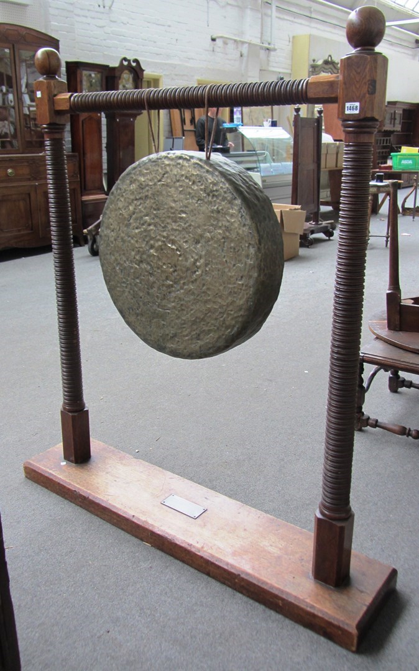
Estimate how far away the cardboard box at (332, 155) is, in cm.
875.0
